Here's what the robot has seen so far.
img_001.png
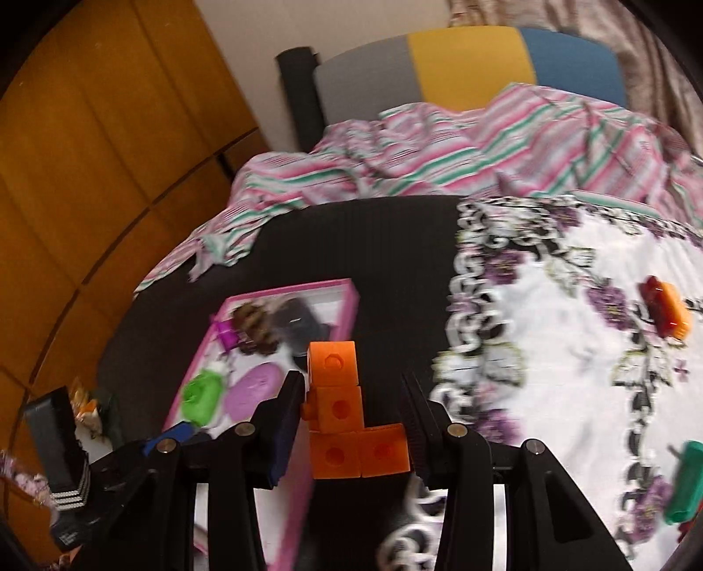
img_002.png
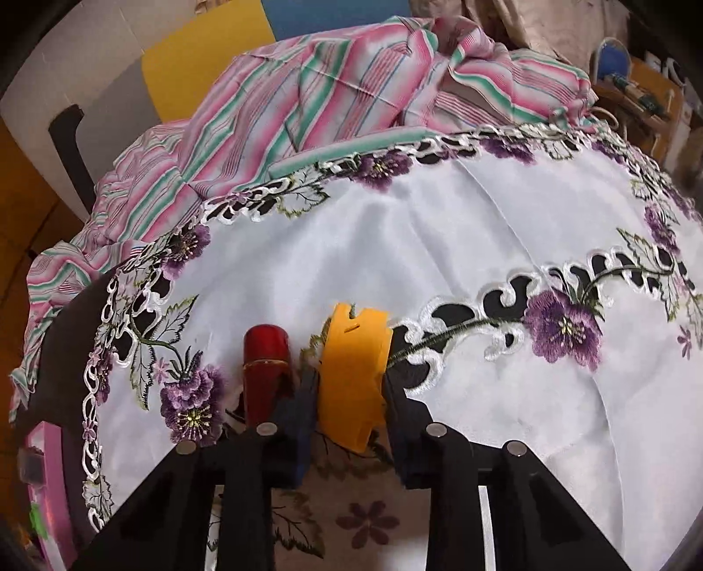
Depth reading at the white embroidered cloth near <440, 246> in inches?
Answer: 6.4
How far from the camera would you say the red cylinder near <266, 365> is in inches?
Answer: 4.9
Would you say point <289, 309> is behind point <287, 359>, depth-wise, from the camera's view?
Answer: Yes
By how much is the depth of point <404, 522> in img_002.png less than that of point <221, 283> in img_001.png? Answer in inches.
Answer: 14.1
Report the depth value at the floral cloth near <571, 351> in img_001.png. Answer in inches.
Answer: 6.9
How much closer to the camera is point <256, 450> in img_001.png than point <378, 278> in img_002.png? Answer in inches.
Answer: 3.6
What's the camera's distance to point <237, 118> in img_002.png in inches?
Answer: 14.1
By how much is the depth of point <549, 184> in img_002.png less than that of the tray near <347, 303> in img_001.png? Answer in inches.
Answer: 4.0
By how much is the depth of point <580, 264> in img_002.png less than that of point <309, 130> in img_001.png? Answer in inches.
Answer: 32.2
